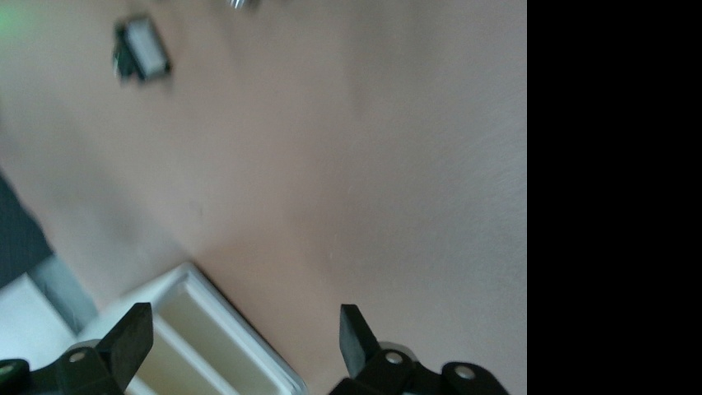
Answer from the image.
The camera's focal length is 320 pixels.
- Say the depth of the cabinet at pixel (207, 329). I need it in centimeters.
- The depth of the cabinet at pixel (207, 329) is 46.5cm.
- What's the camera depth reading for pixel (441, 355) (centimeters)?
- Seen from the camera, pixel (441, 355) lies at a depth of 33.6cm.
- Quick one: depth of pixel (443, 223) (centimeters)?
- The camera depth at pixel (443, 223) is 25.8cm.
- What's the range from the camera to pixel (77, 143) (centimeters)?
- By my estimate, pixel (77, 143) is 43.7cm from the camera.
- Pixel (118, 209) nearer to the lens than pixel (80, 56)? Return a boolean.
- False
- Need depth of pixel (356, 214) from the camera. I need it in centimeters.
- The distance from the camera to pixel (356, 214) comes out to 29.1cm.
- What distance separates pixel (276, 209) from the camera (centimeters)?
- The camera is separated from pixel (276, 209) by 33.3cm.
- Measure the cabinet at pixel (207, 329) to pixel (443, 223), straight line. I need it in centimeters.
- The cabinet at pixel (207, 329) and pixel (443, 223) are 35.3cm apart.
